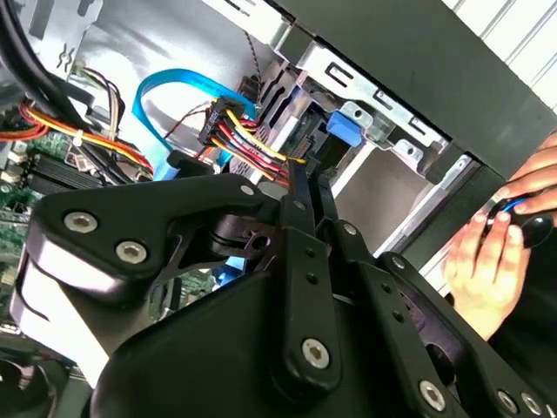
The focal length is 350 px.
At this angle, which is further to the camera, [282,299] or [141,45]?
[141,45]

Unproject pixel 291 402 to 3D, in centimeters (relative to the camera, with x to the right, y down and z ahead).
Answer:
(0.2, 3.5, 6.0)

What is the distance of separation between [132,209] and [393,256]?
8.7cm

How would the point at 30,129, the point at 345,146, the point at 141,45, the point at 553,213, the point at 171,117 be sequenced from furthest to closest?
the point at 553,213, the point at 171,117, the point at 141,45, the point at 30,129, the point at 345,146

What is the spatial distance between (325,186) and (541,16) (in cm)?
31.0

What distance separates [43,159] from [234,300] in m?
0.28

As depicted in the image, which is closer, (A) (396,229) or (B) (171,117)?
(A) (396,229)

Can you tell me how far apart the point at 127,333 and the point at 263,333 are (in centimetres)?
2.7

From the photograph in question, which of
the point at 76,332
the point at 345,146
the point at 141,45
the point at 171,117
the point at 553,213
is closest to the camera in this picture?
the point at 76,332

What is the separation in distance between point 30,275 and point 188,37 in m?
0.25

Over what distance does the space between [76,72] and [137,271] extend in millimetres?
233

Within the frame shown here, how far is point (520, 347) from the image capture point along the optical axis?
490mm

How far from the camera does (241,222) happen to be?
107 millimetres

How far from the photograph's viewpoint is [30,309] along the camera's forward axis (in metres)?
0.08

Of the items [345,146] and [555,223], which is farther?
[555,223]

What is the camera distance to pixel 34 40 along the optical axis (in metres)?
0.21

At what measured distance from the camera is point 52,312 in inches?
2.80

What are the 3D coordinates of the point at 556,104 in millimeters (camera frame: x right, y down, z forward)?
(287, -106, 351)

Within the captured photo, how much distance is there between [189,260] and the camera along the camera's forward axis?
103 millimetres

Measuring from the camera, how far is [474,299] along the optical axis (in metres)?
0.41

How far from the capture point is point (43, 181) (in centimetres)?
29.1

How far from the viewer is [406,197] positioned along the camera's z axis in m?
0.22

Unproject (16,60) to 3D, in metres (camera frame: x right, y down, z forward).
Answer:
(-0.124, -0.070, 0.162)
